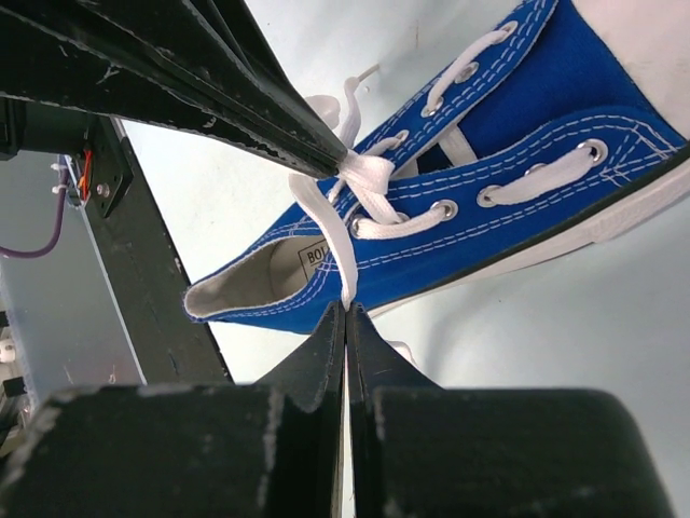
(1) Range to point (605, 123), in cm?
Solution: 12.7cm
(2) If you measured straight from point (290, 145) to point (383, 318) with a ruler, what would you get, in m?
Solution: 0.134m
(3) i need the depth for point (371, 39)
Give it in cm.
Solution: 22.6cm
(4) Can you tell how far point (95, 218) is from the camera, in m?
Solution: 0.454m
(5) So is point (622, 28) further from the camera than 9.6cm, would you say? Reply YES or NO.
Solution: YES
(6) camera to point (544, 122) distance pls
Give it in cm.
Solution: 13.7cm
